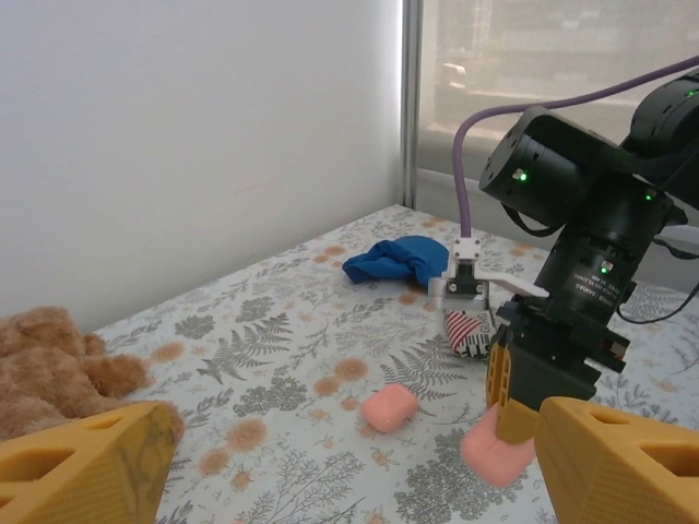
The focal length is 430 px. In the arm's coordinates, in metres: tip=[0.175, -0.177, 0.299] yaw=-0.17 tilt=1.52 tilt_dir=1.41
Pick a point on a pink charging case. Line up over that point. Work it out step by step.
Pink charging case: pixel (394, 404)
Going straight down, the gripper lands: below the picture
Gap right in the picture ≈ 0.030 m
Gap up in the picture ≈ 0.267 m
Picture right, in the arm's axes = (cos(yaw), sin(yaw)) = (cos(-0.17), sin(-0.17)) = (0.986, -0.169)
Picture up, in the arm's axes = (-sin(yaw), cos(yaw)) = (0.169, 0.986)
Move = gap right * picture right + gap up * picture up = 0.030 * (0.986, -0.169) + 0.267 * (0.169, 0.986) = (0.075, 0.258) m
Target = tip + move = (0.175, -0.177) + (0.075, 0.258) = (0.250, 0.081) m
Length of the move = sqrt(0.075^2 + 0.258^2) = 0.269 m
Lined up already (within 0.02 m)? 0.269 >= 0.02, so no
